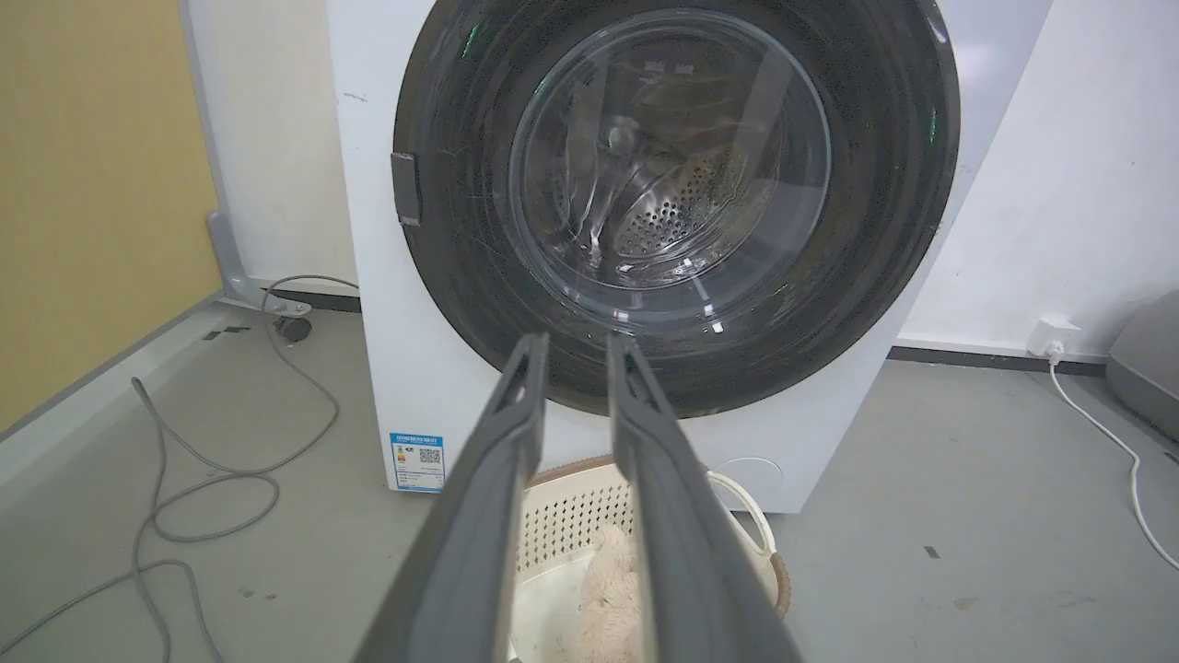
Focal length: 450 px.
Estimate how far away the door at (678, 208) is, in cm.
40.0
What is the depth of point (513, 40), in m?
0.350
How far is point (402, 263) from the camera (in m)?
0.466
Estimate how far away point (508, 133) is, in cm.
41.4
